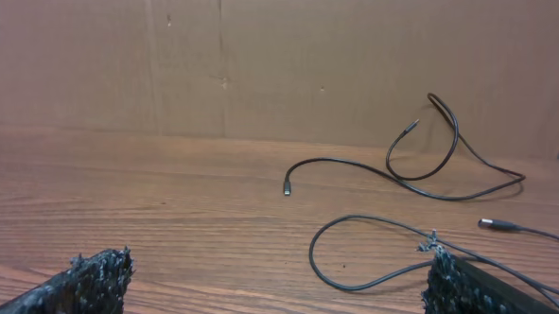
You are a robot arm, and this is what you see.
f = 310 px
30 cm: is the spot at (99, 163) farther than that from the camera? True or false?

true

What distance separates the spot at (408, 25) from the camera?

51.8 cm

Does the plain brown wall seen at (265, 50) or the spot at (471, 186) sit farther from the camera? Don't guess: give "unknown" if it isn't shown.

the plain brown wall seen at (265, 50)

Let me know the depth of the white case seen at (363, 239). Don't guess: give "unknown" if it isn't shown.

unknown

